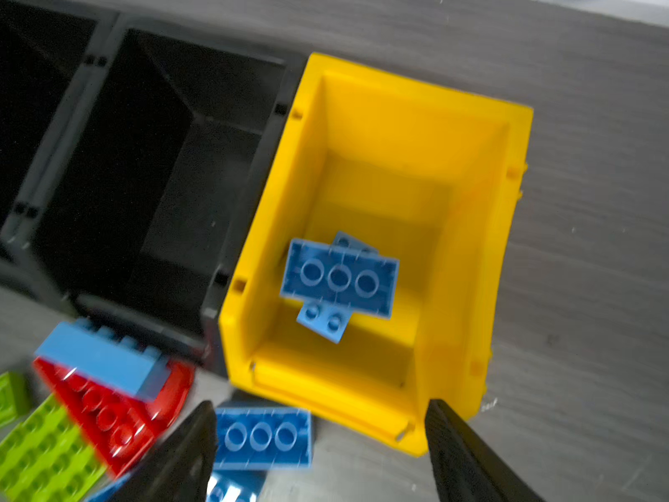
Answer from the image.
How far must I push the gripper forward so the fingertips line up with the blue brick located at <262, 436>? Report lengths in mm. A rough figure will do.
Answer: ~50 mm
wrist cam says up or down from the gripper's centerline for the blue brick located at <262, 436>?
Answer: down
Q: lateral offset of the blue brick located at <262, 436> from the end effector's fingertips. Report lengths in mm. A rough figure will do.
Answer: 38 mm to the left
